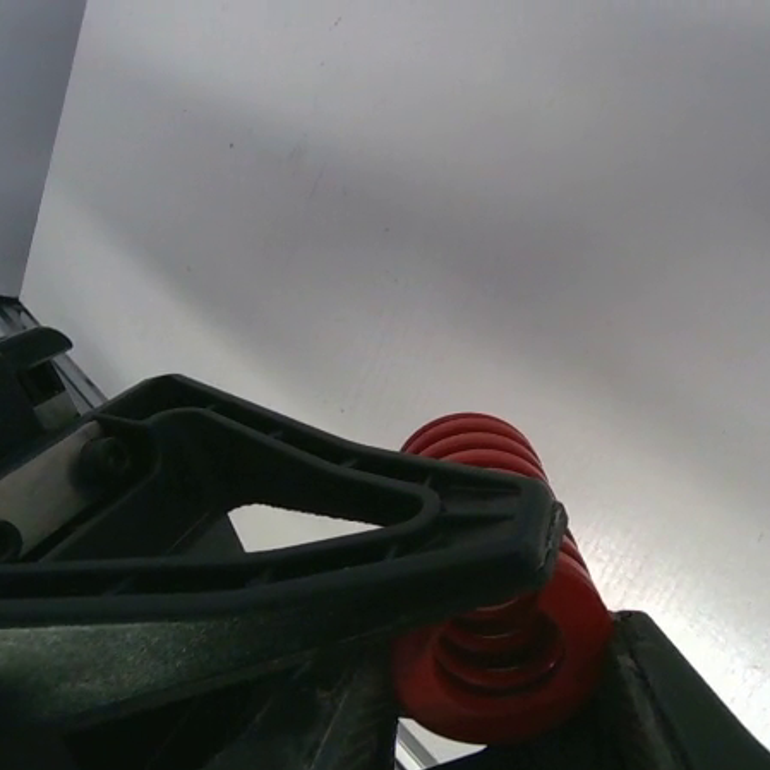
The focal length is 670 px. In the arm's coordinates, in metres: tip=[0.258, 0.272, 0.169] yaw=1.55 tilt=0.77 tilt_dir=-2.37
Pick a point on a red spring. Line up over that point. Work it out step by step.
Red spring: at (494, 676)
Spot straight below the gripper: (482, 644)
Error right in the image ≈ 0.009 m
Error up in the image ≈ -0.001 m
Image right, in the arm's axes = (cos(yaw), sin(yaw)) = (cos(1.55), sin(1.55)) = (0.021, 1.000)
Image up, in the arm's axes = (-sin(yaw), cos(yaw)) = (-1.000, 0.021)
Move = error right × image right + error up × image up = 0.009 × (0.021, 1.000) + (-0.001) × (-1.000, 0.021) = (0.001, 0.009) m
New position = tip + move = (0.258, 0.272) + (0.001, 0.009) = (0.259, 0.281) m
Distance to move = √(0.001² + 0.009²) = 0.009 m
Lined up already (within 0.02 m)? 0.009 < 0.02, so yes
